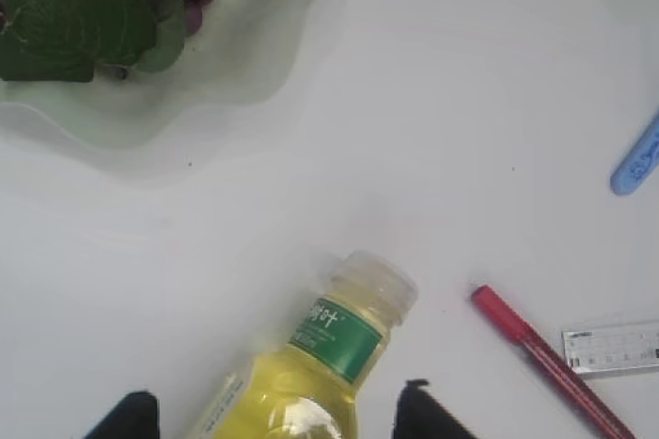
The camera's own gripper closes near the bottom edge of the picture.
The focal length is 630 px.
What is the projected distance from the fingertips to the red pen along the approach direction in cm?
20.3
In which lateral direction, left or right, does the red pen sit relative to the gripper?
right
